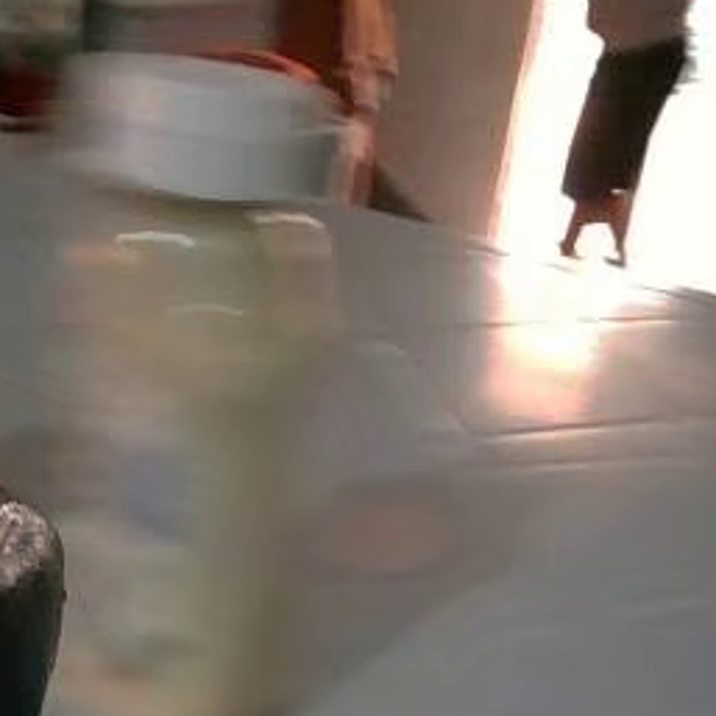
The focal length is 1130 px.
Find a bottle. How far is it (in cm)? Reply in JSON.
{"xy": [204, 299], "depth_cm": 20.8}
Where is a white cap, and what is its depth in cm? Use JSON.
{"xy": [185, 126], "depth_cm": 19.7}
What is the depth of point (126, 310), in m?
0.211
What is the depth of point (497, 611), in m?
0.328
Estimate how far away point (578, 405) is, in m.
0.487
